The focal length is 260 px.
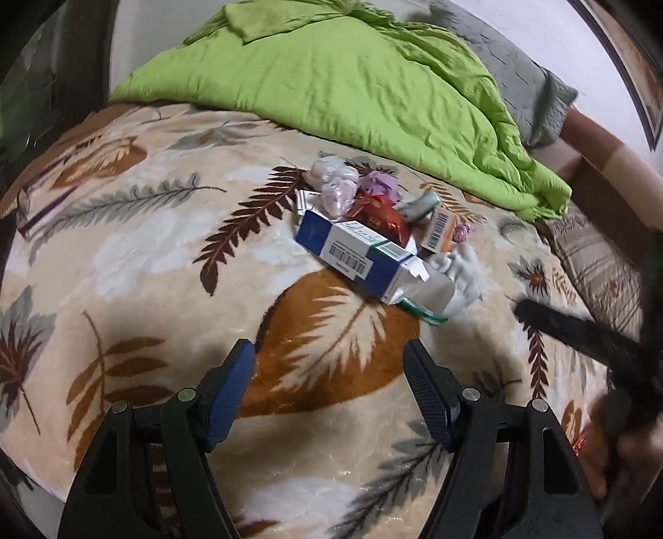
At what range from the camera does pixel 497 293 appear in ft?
0.954

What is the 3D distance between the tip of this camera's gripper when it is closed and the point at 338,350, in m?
0.048

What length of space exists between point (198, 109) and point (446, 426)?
22.98 inches

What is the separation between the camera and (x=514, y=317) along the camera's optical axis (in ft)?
0.883

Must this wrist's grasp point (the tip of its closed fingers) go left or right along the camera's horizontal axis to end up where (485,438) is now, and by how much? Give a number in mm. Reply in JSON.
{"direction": "right", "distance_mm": 43}

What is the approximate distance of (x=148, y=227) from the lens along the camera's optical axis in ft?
0.622

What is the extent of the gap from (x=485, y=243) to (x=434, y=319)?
0.220 metres

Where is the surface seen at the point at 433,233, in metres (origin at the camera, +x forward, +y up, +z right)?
(0.242, 0.044, 0.105)

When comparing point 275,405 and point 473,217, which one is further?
point 473,217

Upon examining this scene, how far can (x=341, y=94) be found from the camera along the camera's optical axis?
42.3 cm

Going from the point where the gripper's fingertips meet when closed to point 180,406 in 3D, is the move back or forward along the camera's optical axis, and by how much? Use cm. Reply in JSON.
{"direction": "back", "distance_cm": 6.4}

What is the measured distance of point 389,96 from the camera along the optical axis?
465 millimetres

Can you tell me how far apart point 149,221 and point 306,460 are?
0.779 feet

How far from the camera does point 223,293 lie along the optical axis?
175 mm

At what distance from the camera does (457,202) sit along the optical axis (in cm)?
44.6

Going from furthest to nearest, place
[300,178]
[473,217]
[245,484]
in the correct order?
[473,217]
[300,178]
[245,484]

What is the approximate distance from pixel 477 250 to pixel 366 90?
1.376ft

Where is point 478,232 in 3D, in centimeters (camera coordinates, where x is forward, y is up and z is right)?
(36.2, 7.1, 24.3)

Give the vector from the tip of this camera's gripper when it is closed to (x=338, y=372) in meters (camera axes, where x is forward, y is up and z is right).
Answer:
(0.033, -0.031, 0.006)

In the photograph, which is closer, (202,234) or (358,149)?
(202,234)

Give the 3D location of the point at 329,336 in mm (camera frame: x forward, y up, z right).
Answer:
(181, -44, -1)

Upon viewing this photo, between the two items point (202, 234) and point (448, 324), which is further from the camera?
point (448, 324)

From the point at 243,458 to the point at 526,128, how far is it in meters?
1.161

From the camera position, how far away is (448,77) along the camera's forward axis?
503 millimetres

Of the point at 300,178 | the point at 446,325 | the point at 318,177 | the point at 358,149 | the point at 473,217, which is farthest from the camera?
the point at 358,149

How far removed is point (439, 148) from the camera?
49.4 cm

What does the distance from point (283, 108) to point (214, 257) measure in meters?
0.374
